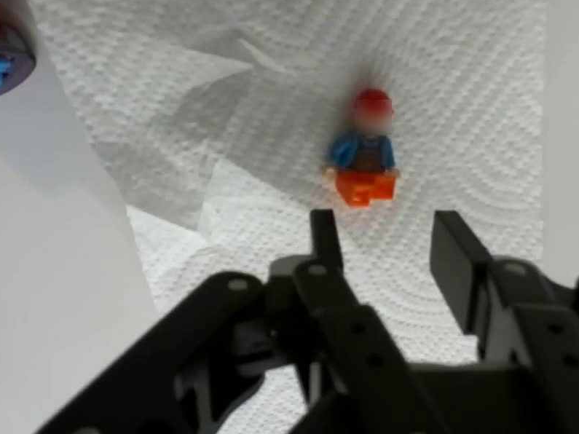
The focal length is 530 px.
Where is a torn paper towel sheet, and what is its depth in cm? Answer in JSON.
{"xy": [223, 24], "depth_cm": 15.9}
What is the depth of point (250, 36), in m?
0.163
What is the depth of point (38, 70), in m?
0.163
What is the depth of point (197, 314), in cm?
10.8
